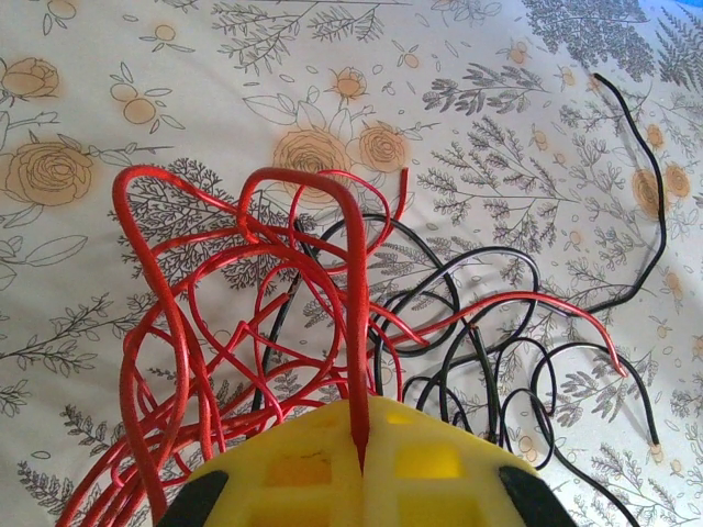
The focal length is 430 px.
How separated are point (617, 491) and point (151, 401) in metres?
0.245

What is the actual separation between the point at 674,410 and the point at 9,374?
0.346 m

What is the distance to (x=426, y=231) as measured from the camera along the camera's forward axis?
8.81 inches

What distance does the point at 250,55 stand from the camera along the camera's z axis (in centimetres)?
20.7

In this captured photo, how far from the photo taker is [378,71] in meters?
0.236

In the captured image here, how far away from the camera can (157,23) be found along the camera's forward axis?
7.55 inches

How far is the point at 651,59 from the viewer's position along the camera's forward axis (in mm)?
359

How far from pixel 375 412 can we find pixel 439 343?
5.17 inches

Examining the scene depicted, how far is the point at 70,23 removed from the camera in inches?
6.95

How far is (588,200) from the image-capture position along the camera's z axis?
11.12 inches

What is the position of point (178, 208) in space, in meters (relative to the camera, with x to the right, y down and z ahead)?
(-0.073, -0.023, 0.177)

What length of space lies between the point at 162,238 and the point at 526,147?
0.220m

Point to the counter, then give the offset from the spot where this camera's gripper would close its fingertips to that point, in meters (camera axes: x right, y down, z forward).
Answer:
(165,66), offset (-0.086, -0.122, 0.095)

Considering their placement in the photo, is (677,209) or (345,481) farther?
(677,209)

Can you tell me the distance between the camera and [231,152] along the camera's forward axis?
19.1 cm

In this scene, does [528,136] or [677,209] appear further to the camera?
[677,209]

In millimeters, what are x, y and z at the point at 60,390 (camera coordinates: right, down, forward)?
(-102, 44, 146)

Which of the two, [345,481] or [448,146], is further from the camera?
[448,146]
